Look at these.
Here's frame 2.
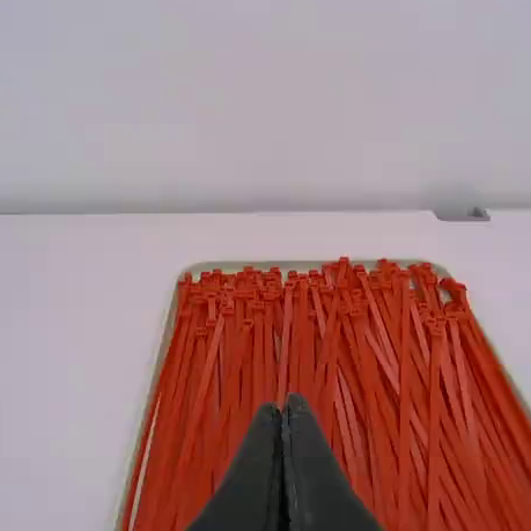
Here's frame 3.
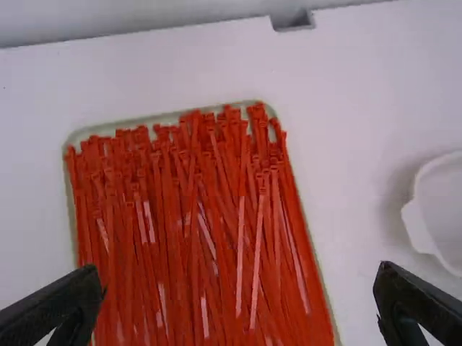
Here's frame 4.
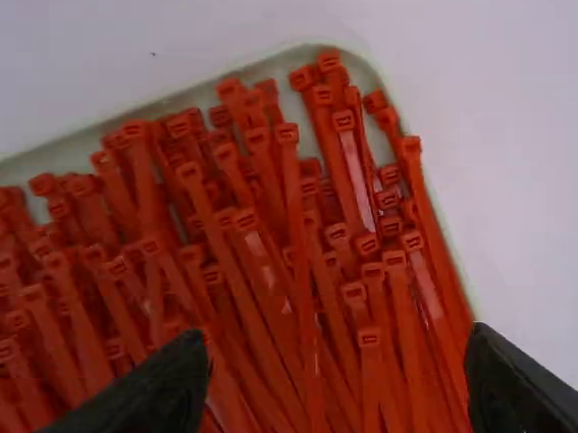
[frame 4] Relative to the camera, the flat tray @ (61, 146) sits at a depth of 6.5 in.
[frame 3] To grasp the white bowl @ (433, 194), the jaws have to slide right.
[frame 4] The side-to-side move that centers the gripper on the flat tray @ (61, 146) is 4.5 in to the left.
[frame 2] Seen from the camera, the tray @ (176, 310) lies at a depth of 15.5 in.
